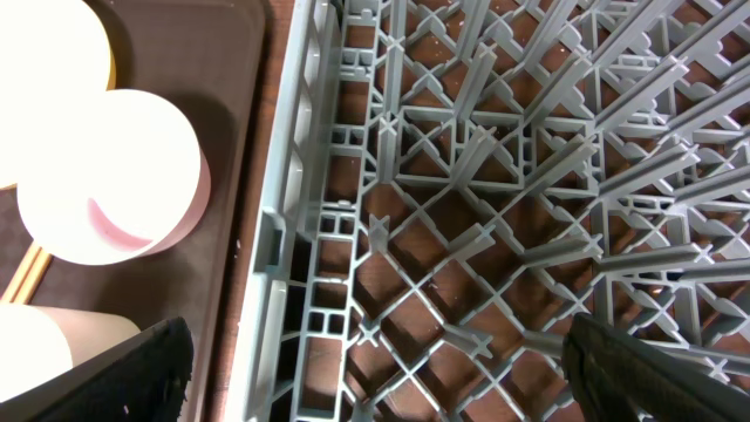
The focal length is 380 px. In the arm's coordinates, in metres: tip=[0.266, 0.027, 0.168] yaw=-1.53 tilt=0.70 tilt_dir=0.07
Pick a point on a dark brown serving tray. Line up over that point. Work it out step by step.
Dark brown serving tray: pixel (185, 42)
Spot straight below the gripper: (377, 329)
Gap right in the image ≈ -0.164 m
Gap up in the image ≈ 0.231 m
Image right, in the arm's axes = (cos(yaw), sin(yaw)) = (cos(-1.53), sin(-1.53)) = (0.041, -0.999)
Image up, in the arm's axes = (-sin(yaw), cos(yaw)) = (0.999, 0.041)
Move = gap right · image right + gap up · image up = -0.164 · (0.041, -0.999) + 0.231 · (0.999, 0.041) = (0.224, 0.173) m
Goal = tip + move = (0.266, 0.027) + (0.224, 0.173) = (0.490, 0.200) m
Length of the move = √(0.224² + 0.173²) = 0.283 m
Already lined up (within 0.02 m)? 0.283 ≥ 0.02, so no
